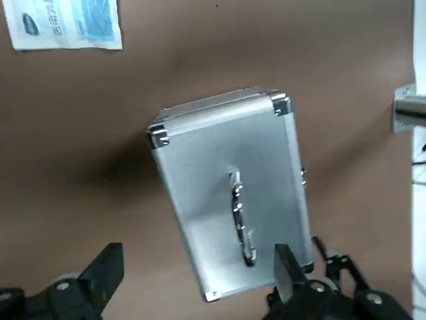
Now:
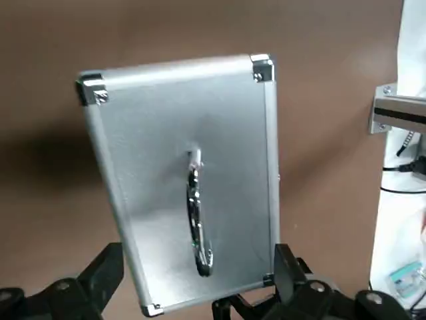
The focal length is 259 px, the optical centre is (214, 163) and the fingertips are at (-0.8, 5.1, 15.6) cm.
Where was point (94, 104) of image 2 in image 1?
[160, 147]
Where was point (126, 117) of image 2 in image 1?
[183, 153]
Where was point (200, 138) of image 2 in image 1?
[238, 161]
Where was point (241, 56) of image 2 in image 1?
[264, 97]
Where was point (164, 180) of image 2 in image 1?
[213, 194]
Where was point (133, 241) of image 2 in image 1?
[193, 242]
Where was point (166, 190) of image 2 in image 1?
[215, 201]
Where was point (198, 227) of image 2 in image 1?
[242, 230]
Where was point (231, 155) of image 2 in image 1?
[263, 171]
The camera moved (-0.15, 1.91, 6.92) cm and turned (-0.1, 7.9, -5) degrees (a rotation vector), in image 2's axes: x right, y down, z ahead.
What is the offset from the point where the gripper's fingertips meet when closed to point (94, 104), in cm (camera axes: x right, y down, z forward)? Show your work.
In image 1: (160, 147)
Lens distortion: small
With the camera's turn undone = (160, 147) rotated by (0.1, -7.9, 5) degrees = (123, 139)
Parallax in y = 139 - 104 = 35 px
Pixels from centre = 139 - 163 = -24 px
Depth = (focal length · move down - pixels from centre · move ahead) / parallax = (259 · 1.91 - (-24) · 6.92) / 35 = (494.69 - (-166.08)) / 35 = 660.77 / 35 = 18.9 cm
Right of the camera = (x - centre x) · depth / focal length = (94 - 214) · 18.9 / 259 = -8.8 cm
Down from the camera = (y - centre y) · depth / focal length = (104 - 163) · 18.9 / 259 = -4.3 cm
From the fingertips = (right, down, depth) - fingertips = (-8.8, -4.3, 18.9) - (-0.8, 5.1, 15.6) = (-8.0, -9.4, 3.3) cm
Between the fingers? no
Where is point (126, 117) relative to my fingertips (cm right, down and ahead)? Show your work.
In image 1: (183, 153)
Lens distortion: small
With the camera's turn undone = (183, 153) rotated by (0.1, -7.9, 5) degrees = (147, 148)
Parallax in y = 148 - 117 = 31 px
Pixels from centre = 148 - 163 = -15 px
Depth = (focal length · move down - pixels from centre · move ahead) / parallax = (259 · 1.91 - (-15) · 6.92) / 31 = (494.69 - (-103.8)) / 31 = 598.49 / 31 = 19.3 cm
Right of the camera = (x - centre x) · depth / focal length = (126 - 214) · 19.3 / 259 = -6.6 cm
Down from the camera = (y - centre y) · depth / focal length = (117 - 163) · 19.3 / 259 = -3.4 cm
From the fingertips = (right, down, depth) - fingertips = (-6.6, -3.4, 19.3) - (-0.8, 5.1, 15.6) = (-5.8, -8.5, 3.7) cm
Between the fingers? no
